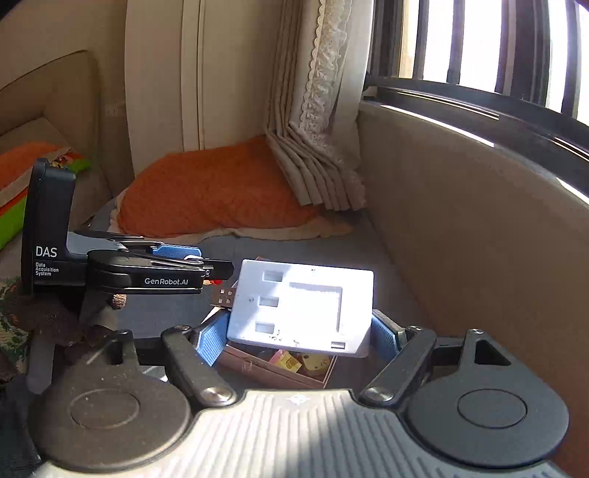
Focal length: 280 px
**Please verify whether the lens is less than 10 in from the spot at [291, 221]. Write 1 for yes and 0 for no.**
0

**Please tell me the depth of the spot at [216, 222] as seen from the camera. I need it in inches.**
27.2 in.

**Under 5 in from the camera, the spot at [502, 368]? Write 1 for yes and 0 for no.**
1

